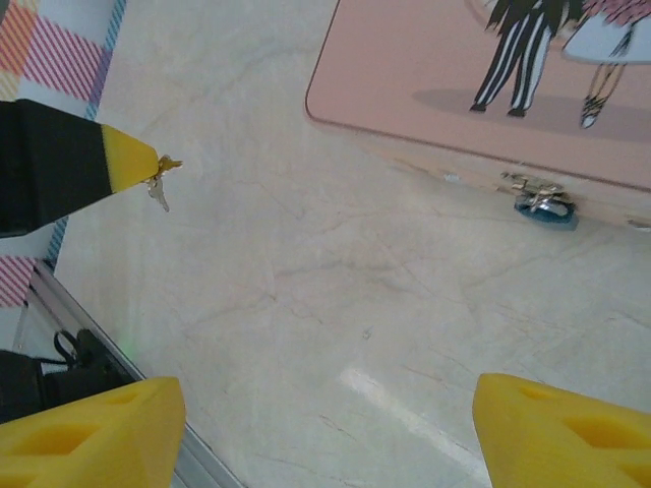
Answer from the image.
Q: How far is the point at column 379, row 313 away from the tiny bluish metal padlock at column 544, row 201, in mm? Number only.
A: 131
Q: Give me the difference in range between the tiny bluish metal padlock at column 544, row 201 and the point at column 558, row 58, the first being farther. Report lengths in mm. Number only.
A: 26
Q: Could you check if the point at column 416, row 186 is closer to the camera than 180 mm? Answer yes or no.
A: No.
